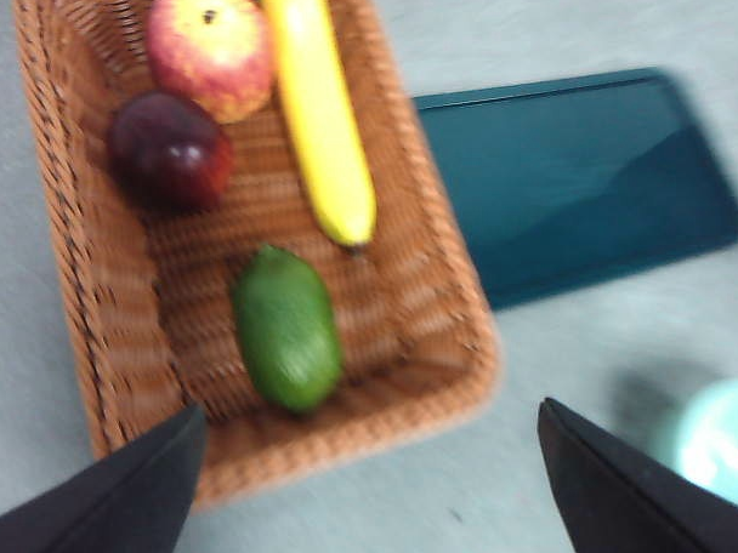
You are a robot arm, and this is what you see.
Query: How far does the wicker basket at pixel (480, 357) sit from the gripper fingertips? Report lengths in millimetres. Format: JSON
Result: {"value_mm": 170}
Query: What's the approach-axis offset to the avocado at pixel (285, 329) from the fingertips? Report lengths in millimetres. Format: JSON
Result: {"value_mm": 135}
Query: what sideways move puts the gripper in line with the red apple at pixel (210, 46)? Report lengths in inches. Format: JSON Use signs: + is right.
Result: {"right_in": -3.4}
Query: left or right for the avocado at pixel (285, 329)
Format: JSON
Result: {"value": "left"}
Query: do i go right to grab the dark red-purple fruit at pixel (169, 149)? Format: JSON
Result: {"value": false}
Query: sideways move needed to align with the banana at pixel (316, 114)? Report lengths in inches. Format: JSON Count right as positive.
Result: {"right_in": -1.3}
